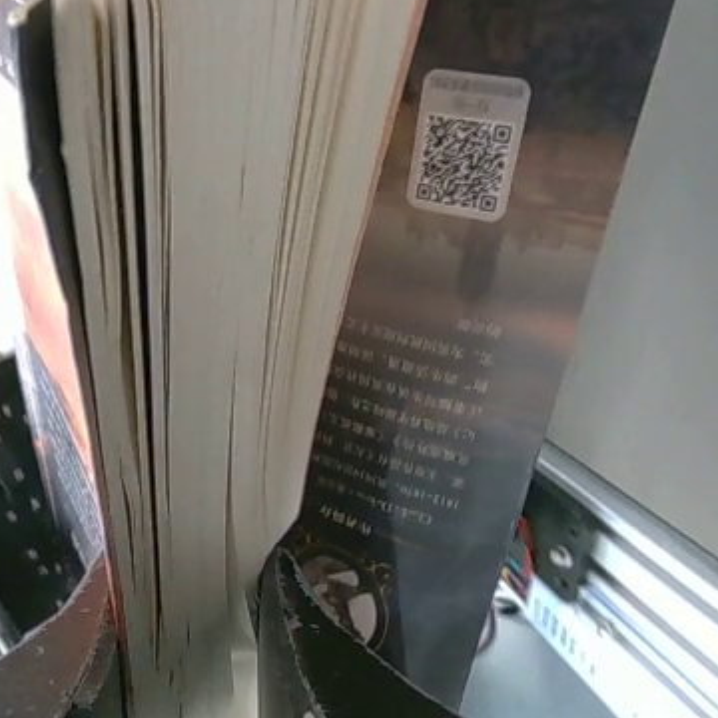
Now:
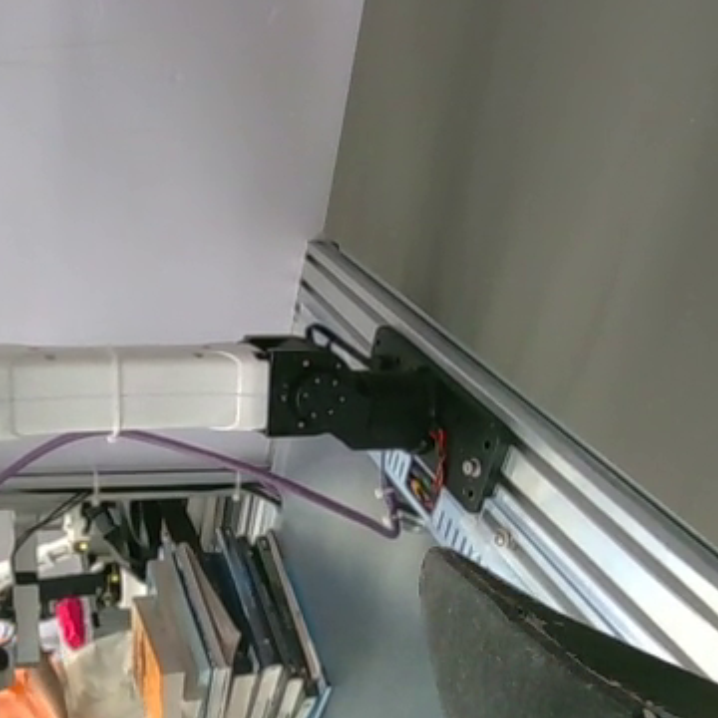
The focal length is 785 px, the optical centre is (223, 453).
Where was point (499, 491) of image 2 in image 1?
[593, 579]
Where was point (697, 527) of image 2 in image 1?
out of view
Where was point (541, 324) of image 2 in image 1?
[611, 407]
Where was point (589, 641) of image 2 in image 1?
on the gripper
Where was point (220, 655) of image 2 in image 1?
out of view
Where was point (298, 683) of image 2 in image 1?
out of view
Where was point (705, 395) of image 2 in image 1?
out of view
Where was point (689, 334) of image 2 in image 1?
out of view
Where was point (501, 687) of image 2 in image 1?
on the gripper
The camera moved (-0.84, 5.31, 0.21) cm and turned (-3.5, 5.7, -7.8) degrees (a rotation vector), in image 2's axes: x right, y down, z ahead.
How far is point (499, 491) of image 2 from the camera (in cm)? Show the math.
Same point in image 1: (593, 579)
Lens distortion: small
With the camera's turn undone = (593, 579) rotated by (3.5, -5.7, 7.8) degrees = (483, 568)
Disparity in y = 568 − 491 = 77 px
Pixels from centre = 568 − 453 = 115 px
Depth = (focal length × move down − pixels from centre × move ahead) ÷ disparity = (785 × 5.31 − 115 × 0.21) ÷ 77 = (4168.35 − 24.15) ÷ 77 = 4144.2 ÷ 77 = 53.8 cm
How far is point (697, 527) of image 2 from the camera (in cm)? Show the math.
Same point in image 1: out of view, so can't triangulate
Depth by eye ≈ 38.3 cm
